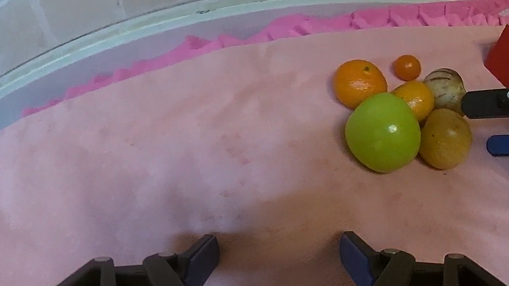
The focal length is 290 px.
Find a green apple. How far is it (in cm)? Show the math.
Pixel: (383, 136)
Opposite edges: (364, 100), (401, 167)
Apparent span = √((401 − 364)² + (167 − 100)²) = 77 px
Actual span ≈ 4.7 cm
Distance from the camera = focal length × actual span ÷ apparent span = 290 × 4.7 ÷ 77 = 17.7 cm
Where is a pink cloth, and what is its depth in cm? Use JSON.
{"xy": [227, 142], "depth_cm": 19.3}
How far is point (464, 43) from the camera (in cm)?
27.7
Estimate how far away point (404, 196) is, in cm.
18.1
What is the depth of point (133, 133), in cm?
18.8
